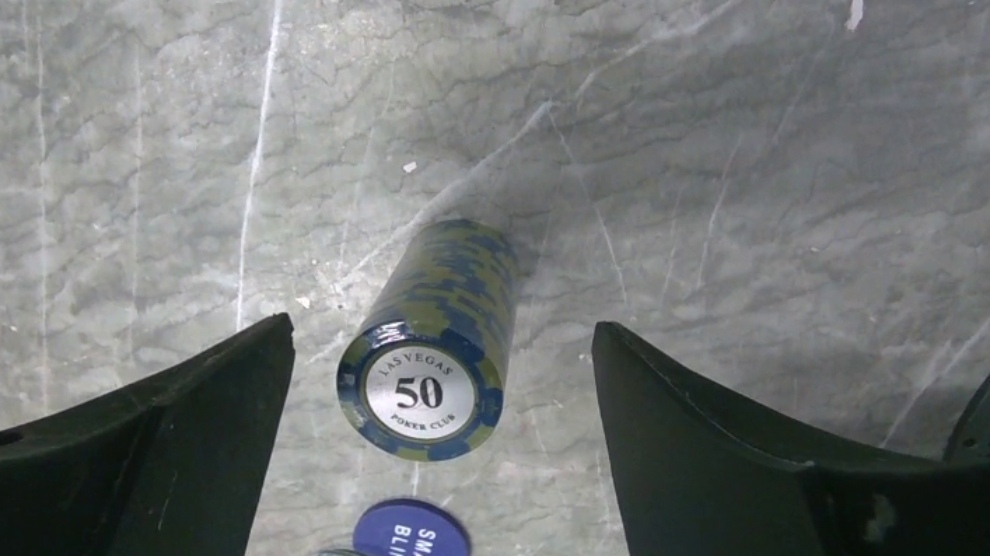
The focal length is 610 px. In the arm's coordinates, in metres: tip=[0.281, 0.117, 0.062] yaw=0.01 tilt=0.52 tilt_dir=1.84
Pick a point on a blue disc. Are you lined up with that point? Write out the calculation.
Blue disc: at (409, 534)
Where the gripper would land: (439, 331)
Error right in the picture ~ -0.025 m
Error up in the picture ~ -0.122 m
Picture right, in the arm's axes = (cos(yaw), sin(yaw)) = (cos(0.01), sin(0.01)) = (1.000, 0.010)
Picture up, in the arm's axes = (-sin(yaw), cos(yaw)) = (-0.010, 1.000)
Move = error right * picture right + error up * picture up = -0.025 * (1.000, 0.010) + (-0.122) * (-0.010, 1.000) = (-0.024, -0.122) m
Target = tip + move = (0.281, 0.117) + (-0.024, -0.122) = (0.257, -0.005) m
Distance to move = sqrt((-0.024)**2 + (-0.122)**2) = 0.124 m
Lined up (within 0.02 m)? 0.124 >= 0.02, so no
